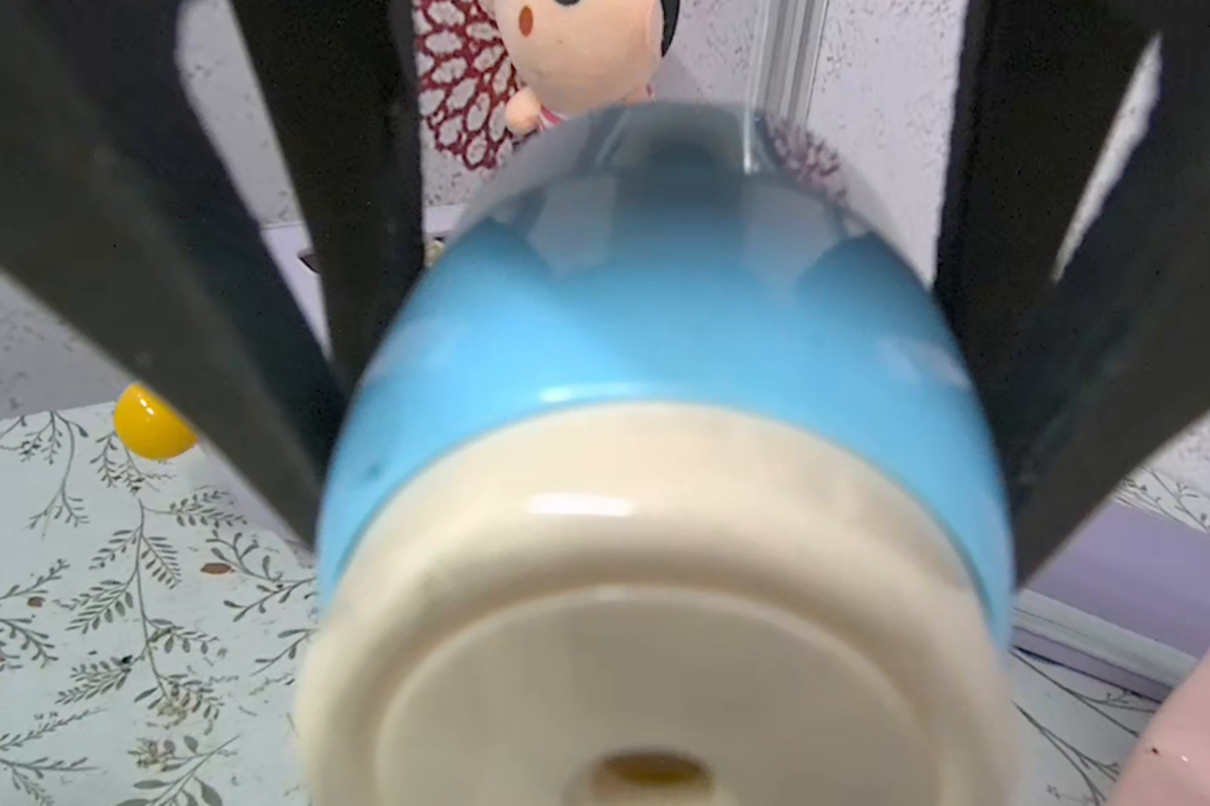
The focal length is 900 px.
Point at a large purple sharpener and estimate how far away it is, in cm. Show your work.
Location: (1147, 589)
Opposite edges: (1142, 693), (1196, 530)
Size in pixels = √((1196 − 1142)² + (693 − 530)²) = 172 px
Actual size ≈ 6.9 cm
Depth = focal length × actual size ÷ size in pixels = 900 × 6.9 ÷ 172 = 36.1 cm
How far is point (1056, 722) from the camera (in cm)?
34.8
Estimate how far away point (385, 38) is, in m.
0.087
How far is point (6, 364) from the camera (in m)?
0.487
